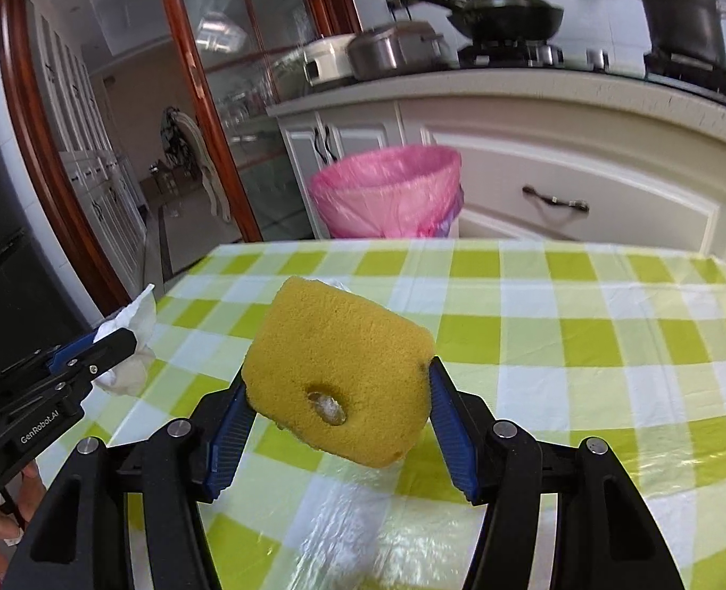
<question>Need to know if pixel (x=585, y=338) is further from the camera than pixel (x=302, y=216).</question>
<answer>No</answer>
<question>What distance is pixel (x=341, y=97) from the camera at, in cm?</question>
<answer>74.0 cm</answer>
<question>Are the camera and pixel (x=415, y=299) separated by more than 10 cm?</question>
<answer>Yes</answer>
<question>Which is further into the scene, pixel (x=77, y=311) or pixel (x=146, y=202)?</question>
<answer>Pixel (x=146, y=202)</answer>
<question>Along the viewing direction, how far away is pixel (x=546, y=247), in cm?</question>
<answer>34.9 cm</answer>
